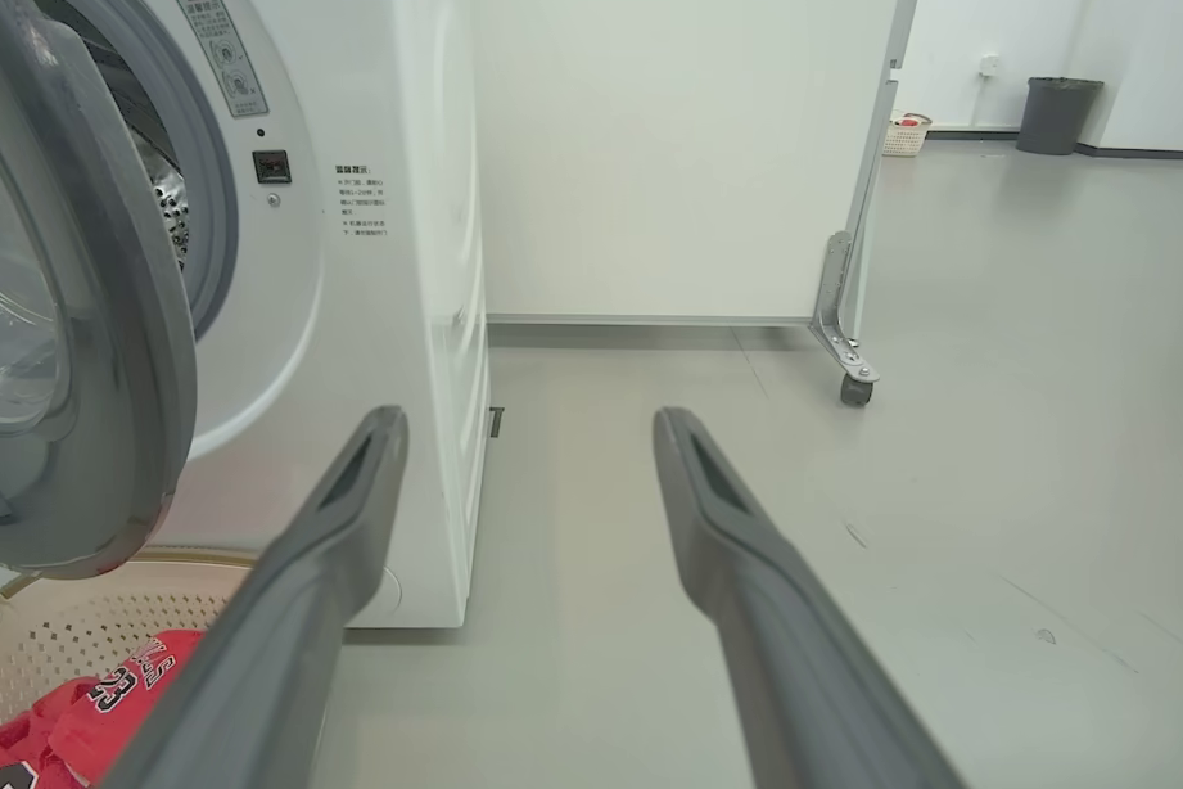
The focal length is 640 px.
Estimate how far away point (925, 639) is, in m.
0.603
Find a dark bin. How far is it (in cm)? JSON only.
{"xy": [1056, 116], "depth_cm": 247.0}
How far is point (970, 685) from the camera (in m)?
0.559
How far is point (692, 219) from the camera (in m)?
1.001
